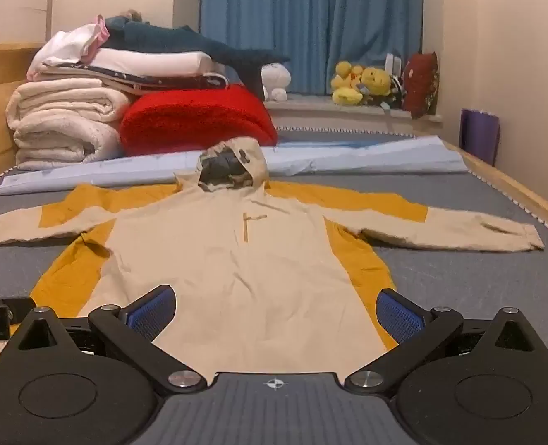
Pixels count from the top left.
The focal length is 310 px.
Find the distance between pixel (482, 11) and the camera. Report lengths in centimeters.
116.1 cm
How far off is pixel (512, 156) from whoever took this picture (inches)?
46.2 in
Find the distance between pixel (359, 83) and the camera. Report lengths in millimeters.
1568 mm
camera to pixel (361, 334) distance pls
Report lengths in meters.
0.363 m
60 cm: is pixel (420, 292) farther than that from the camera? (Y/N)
N
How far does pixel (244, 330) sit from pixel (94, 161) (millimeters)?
967 mm
